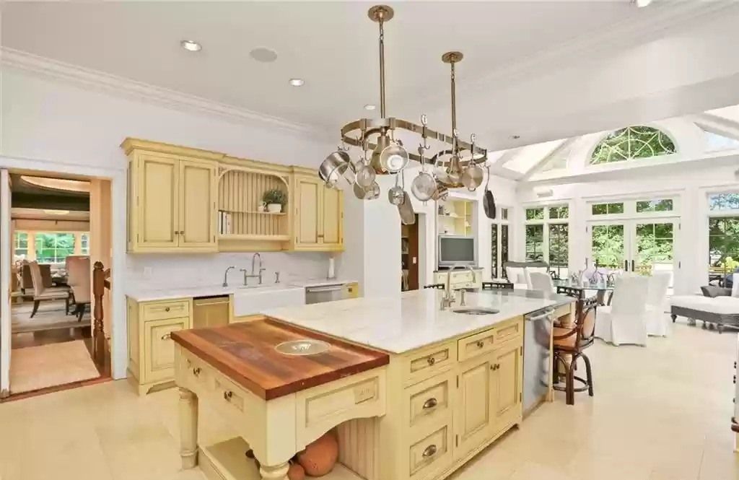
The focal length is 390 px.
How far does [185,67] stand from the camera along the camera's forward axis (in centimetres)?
349

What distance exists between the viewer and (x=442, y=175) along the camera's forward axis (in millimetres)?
2883

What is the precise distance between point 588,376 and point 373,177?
2.78 m

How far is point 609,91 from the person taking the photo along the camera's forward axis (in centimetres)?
319

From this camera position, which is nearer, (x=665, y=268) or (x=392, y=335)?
(x=392, y=335)

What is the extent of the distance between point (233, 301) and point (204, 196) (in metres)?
1.15

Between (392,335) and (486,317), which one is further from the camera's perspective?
(486,317)

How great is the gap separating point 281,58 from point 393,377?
9.10 ft

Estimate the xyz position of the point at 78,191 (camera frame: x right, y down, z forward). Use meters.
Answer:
(-5.45, -0.91, 7.35)

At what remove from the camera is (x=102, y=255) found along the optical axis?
5512mm

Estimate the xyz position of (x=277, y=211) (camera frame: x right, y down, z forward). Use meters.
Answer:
(-1.15, -0.35, 4.89)

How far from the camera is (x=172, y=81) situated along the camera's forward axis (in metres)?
3.80

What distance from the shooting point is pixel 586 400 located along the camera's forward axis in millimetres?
3469

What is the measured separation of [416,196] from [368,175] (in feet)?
1.84

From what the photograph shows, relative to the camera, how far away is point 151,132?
413 centimetres

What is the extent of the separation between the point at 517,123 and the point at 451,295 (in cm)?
193

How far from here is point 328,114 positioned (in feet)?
15.5

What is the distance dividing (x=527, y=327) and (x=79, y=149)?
430 centimetres

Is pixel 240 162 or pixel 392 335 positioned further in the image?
pixel 240 162

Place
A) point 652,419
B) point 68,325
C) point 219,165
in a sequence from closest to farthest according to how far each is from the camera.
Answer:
point 652,419
point 219,165
point 68,325

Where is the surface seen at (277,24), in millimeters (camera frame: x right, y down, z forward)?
(-662, -1548, 2824)

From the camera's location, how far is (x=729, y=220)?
7.09 meters

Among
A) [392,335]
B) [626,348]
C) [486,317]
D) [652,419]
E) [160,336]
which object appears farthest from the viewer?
[626,348]
